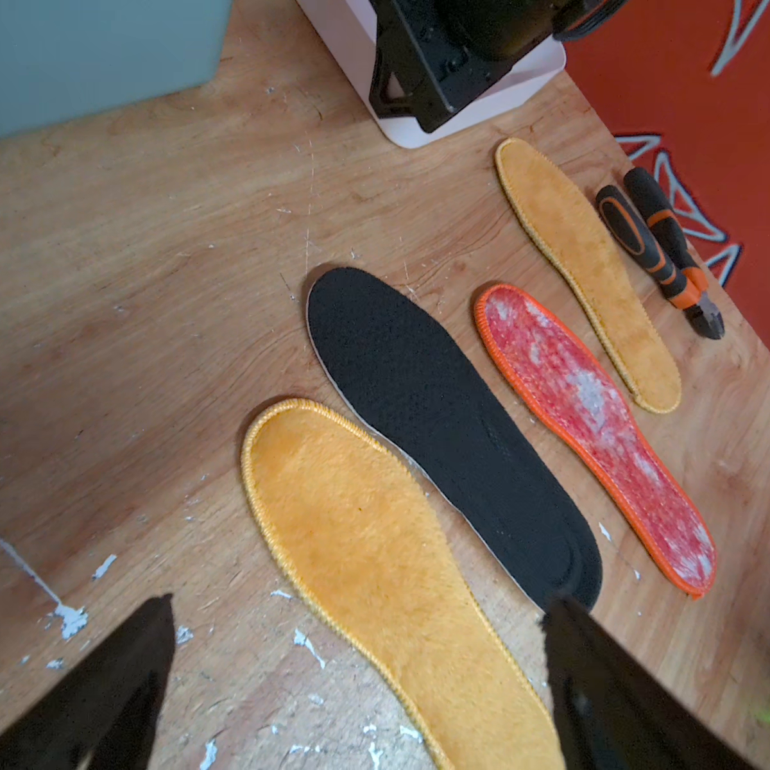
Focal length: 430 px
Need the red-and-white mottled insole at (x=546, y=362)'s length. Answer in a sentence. At its longest, the red-and-white mottled insole at (x=546, y=362) measures roughly 243 millimetres.
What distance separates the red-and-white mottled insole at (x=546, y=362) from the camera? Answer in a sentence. From the lens, the red-and-white mottled insole at (x=546, y=362) is about 295 millimetres away.
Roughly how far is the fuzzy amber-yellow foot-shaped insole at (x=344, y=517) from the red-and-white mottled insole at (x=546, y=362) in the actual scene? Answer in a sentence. The red-and-white mottled insole at (x=546, y=362) lies at a distance from the fuzzy amber-yellow foot-shaped insole at (x=344, y=517) of about 174 millimetres.
